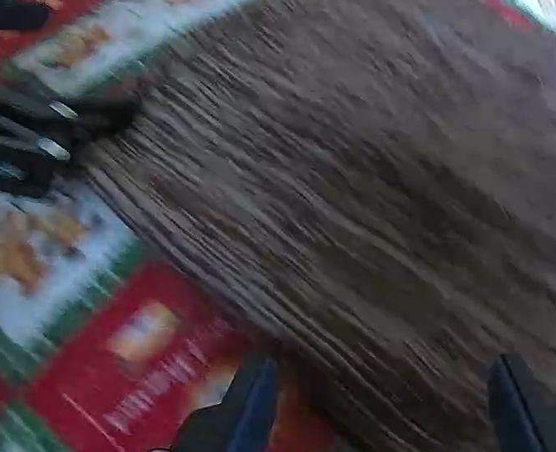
Distance of the spot at <277, 307> from the lens? (Unit: millimetres)
Roughly 158 mm
the depth at the spot at <439, 40>? (Unit: millimetres)
Roughly 253 mm
Give me the depth of the spot at <481, 430>. (Unit: millimetres)
Roughly 129 mm
What's the camera's distance to the spot at <390, 139>? (Unit: millimetres)
Roughly 204 mm
Let me check the distance from the spot at <439, 40> to the spot at <390, 139>. (Unit: millimetres)
Roughly 91 mm
If you measured from the camera, would the spot at <193, 176> or the spot at <90, 339> be closer?
The spot at <90, 339>
How far would I have to move to get from the spot at <478, 425> to the spot at <193, 176> in a straight line? (Unit: millimetres)
Roughly 132 mm
depth from camera for the spot at <478, 425>
(Unit: millimetres)
Roughly 130 mm
